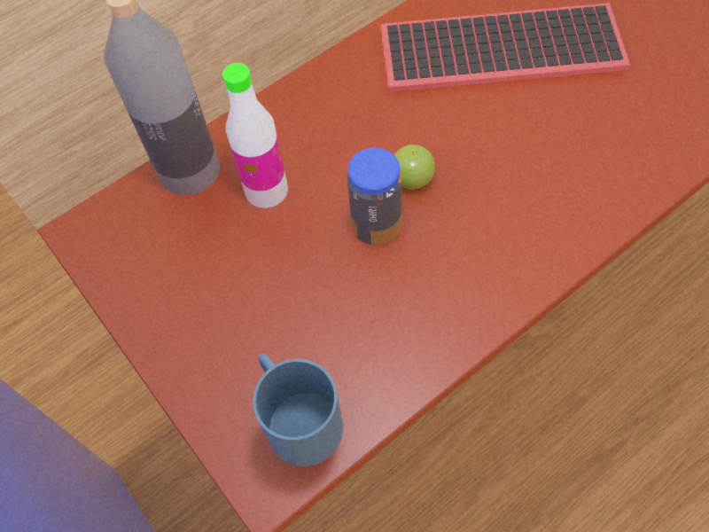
The keyboard at 502,47 is at a depth of 115.9 cm.
The mug at 298,410 is at a depth of 90.8 cm.
The jar at 375,195 is at a depth of 91.8 cm.
Point 45,503 is at a depth of 99.1 cm.
The bottle at 160,98 is at a depth of 90.4 cm.
